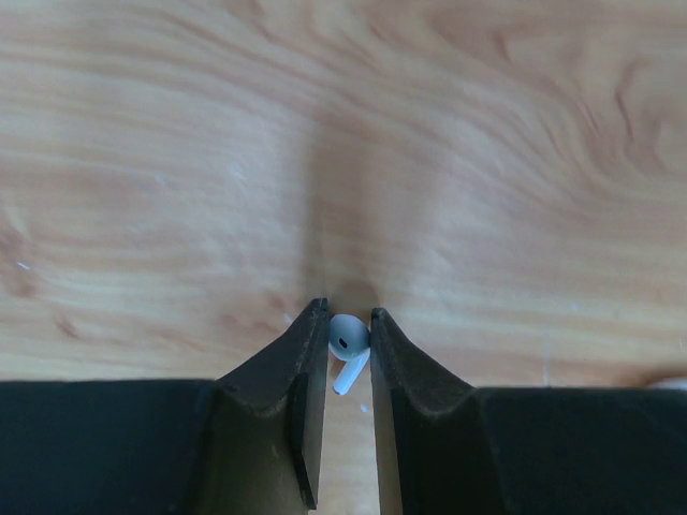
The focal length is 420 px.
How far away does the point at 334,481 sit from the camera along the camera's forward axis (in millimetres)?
184

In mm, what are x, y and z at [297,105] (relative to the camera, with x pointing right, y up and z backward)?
(-16, 47, -126)

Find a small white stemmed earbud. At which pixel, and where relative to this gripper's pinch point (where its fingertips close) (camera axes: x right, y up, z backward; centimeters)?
(347, 343), offset (0.0, -1.0, 0.3)

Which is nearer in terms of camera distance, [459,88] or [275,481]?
[275,481]

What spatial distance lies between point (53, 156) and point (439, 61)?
122 millimetres

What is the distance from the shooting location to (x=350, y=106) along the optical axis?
0.413ft

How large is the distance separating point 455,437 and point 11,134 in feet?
0.503

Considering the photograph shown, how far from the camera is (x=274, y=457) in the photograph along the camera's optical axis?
5.6 centimetres

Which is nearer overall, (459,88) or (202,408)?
(202,408)

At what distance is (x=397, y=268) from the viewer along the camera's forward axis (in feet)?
0.480

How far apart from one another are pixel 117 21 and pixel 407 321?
0.130 metres

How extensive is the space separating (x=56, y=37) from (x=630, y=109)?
0.171 meters

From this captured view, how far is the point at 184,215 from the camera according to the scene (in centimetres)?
13.8

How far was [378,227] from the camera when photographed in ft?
0.461

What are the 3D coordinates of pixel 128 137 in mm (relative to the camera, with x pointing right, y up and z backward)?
(-68, 38, -128)

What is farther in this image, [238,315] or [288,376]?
[238,315]

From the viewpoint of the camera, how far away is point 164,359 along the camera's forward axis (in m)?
0.159

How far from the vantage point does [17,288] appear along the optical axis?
146 millimetres
